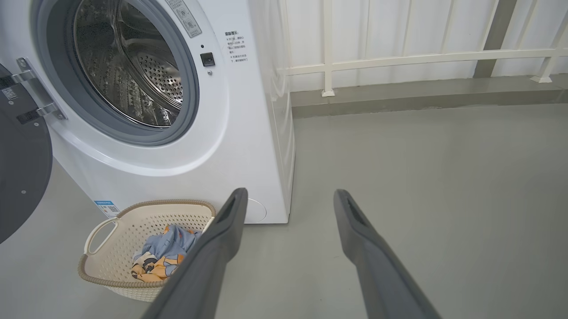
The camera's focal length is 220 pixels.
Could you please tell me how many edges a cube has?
Twelve

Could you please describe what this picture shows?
A two-fingered gripper is in front of an open white front-loading washing machine, with a cream basket holding some blue and orange fabric on the grey floor beside it.

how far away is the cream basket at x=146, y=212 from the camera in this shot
around 58.4cm

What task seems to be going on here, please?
Doing laundry

